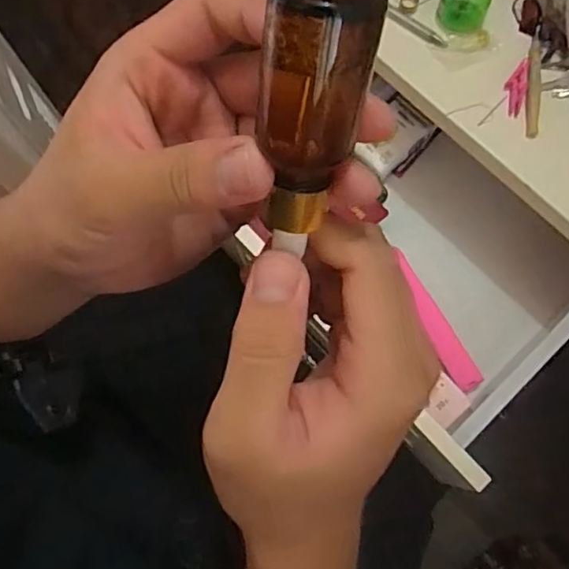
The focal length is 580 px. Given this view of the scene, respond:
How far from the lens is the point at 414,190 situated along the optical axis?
2.233 feet

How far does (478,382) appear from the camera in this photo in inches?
22.24

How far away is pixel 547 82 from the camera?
507 millimetres

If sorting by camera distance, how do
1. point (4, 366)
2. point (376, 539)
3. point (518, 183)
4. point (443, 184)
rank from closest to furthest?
point (4, 366)
point (518, 183)
point (376, 539)
point (443, 184)

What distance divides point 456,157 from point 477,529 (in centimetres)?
79.6

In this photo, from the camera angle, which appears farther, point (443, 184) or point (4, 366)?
point (443, 184)

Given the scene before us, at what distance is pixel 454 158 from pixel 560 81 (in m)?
0.162

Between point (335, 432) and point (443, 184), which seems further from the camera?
point (443, 184)

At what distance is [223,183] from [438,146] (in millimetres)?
549

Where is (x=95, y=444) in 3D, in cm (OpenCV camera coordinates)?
(-11.3, 9.6, 35.3)

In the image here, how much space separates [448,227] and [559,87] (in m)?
0.202

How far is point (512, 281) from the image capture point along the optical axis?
2.062 feet

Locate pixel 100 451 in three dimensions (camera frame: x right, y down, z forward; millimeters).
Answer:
(-110, 100, 353)

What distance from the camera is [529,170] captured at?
488 mm

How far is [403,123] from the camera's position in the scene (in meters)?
0.611

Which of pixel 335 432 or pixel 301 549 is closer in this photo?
pixel 335 432

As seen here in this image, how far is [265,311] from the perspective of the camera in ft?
0.577

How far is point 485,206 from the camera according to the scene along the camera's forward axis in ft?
2.124

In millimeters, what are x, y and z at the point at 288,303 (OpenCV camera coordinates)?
(1, 6, 175)

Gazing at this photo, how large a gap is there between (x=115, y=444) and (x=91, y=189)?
0.225 m

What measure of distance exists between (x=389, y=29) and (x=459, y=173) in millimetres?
201

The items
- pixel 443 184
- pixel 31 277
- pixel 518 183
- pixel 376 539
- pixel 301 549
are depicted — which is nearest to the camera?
pixel 301 549

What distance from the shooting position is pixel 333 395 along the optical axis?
18.3 cm
